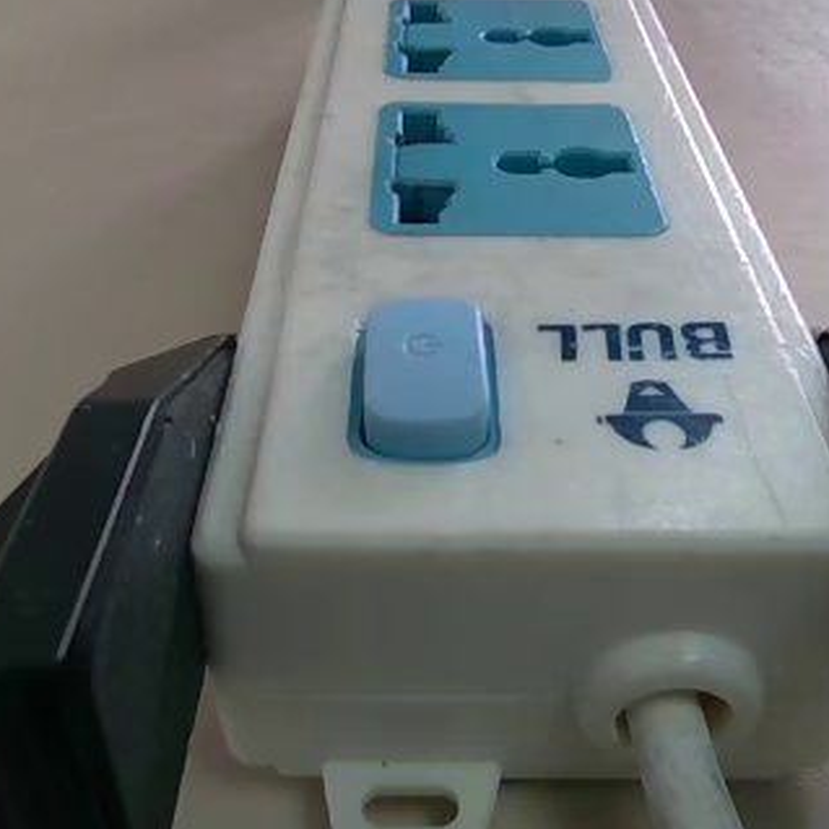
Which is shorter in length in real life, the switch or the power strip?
The switch.

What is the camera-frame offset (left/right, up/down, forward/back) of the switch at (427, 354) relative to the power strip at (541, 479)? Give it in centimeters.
Left by 0.9 centimeters, up by 1.0 centimeters, forward by 0.7 centimeters.

